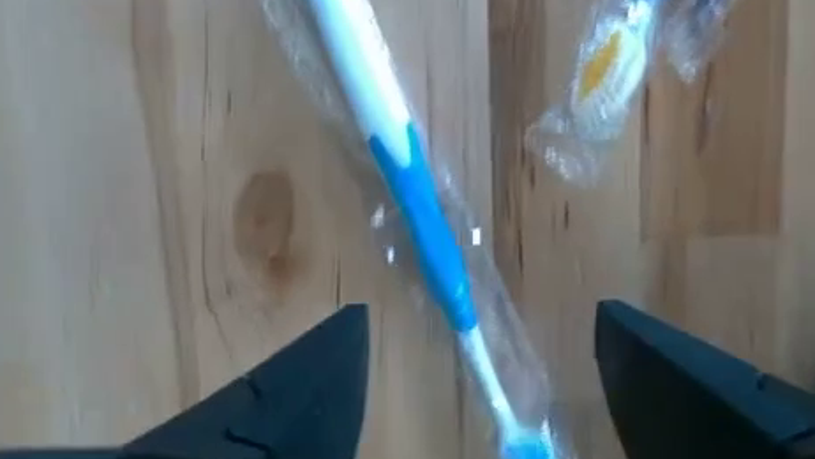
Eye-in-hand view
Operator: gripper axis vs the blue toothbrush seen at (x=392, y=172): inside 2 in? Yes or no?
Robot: Yes.
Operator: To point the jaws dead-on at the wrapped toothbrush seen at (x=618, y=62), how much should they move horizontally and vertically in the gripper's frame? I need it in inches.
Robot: Right 1.6 in and up 1.6 in.
